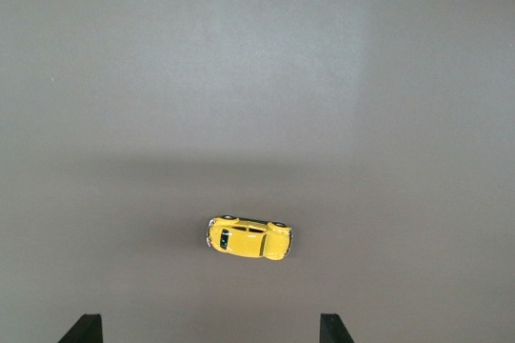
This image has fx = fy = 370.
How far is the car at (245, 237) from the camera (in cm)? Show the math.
Physical size ~ 11.0 cm
Opposite edges: (206, 232), (290, 243)
Apparent size = sqrt((290 - 206)**2 + (243 - 232)**2) = 85 px
Depth = focal length * physical size / apparent size = 370 * 11.0 / 85 = 47.9 cm
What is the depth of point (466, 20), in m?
0.445
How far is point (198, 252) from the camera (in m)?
0.505
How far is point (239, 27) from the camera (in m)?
0.444
